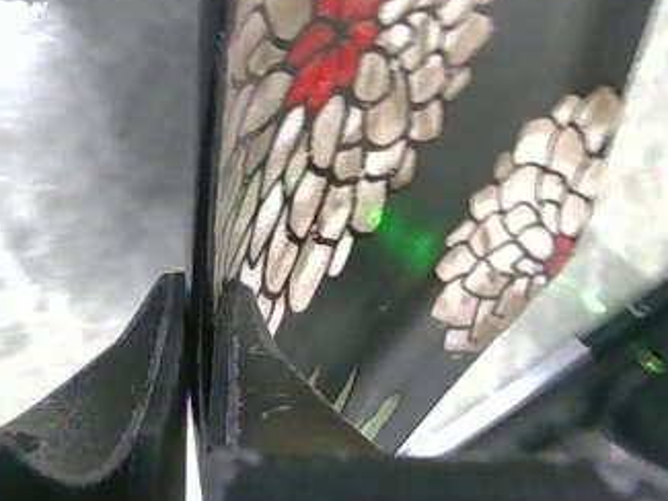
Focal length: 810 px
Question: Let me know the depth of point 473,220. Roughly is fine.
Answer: I'd estimate 25 centimetres.

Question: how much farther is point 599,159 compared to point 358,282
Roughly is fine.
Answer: Estimated 6 centimetres.

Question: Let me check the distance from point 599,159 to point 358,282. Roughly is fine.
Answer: Roughly 11 centimetres in a straight line.

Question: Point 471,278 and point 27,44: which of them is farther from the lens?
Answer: Point 471,278, by depth.

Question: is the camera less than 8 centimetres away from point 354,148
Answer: no

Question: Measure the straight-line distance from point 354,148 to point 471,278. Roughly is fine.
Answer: It comes to 10 centimetres.

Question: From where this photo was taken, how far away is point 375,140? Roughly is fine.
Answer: About 19 centimetres.

